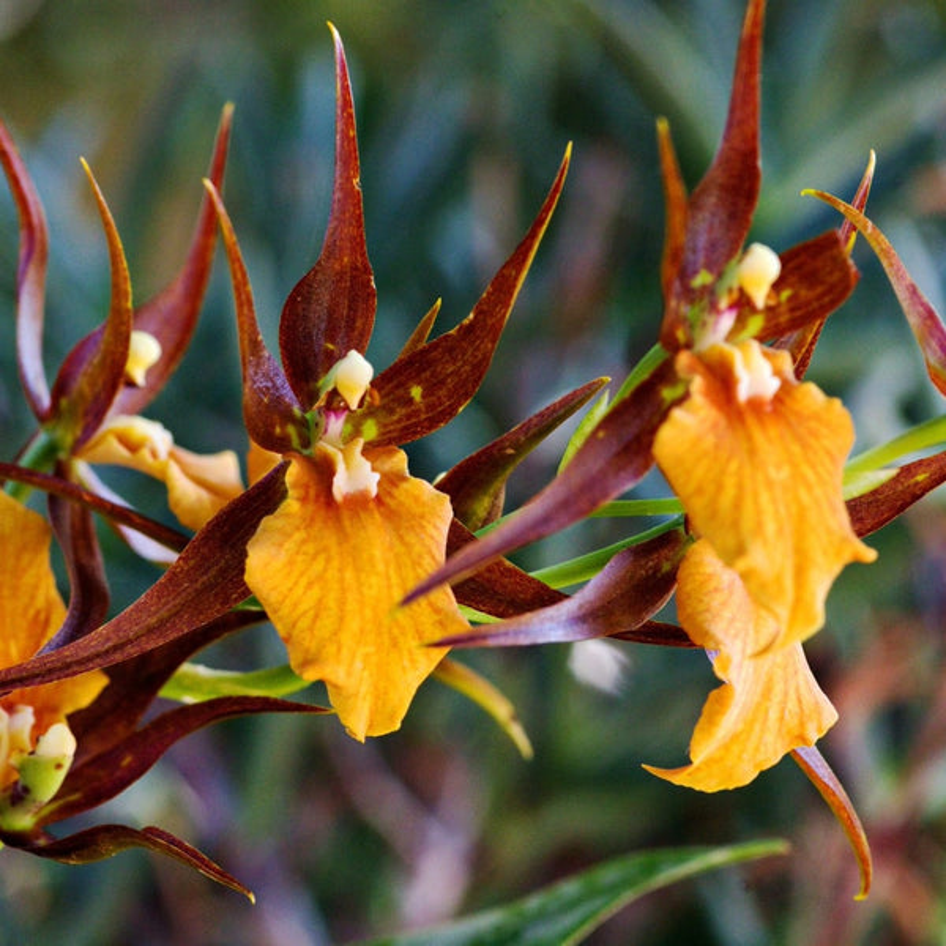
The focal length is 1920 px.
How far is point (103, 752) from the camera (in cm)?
14.7
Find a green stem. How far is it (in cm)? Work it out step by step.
Location: (229, 683)
Edges: (161, 688), (308, 681)
Apparent size = √((308 - 161)² + (688 - 681)²) = 147 px
Actual size ≈ 1.1 cm
Distance = focal length × actual size / apparent size = 1920 × 1.1 / 147 = 14.4 cm
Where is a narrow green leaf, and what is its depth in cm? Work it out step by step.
Location: (584, 899)
Edges: (363, 943), (785, 842)
Apparent size = √((785 - 363)² + (943 - 842)²) = 434 px
Actual size ≈ 4.1 cm
Distance = focal length × actual size / apparent size = 1920 × 4.1 / 434 = 18.1 cm
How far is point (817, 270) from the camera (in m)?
0.13
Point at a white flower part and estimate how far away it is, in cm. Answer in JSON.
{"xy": [759, 271], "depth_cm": 12.7}
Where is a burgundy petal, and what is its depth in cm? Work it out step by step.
Location: (336, 270)
Edges: (308, 409), (333, 27)
Apparent size = √((333 - 308)² + (409 - 27)²) = 383 px
Actual size ≈ 2.7 cm
Distance = focal length × actual size / apparent size = 1920 × 2.7 / 383 = 13.5 cm
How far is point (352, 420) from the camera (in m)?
0.14
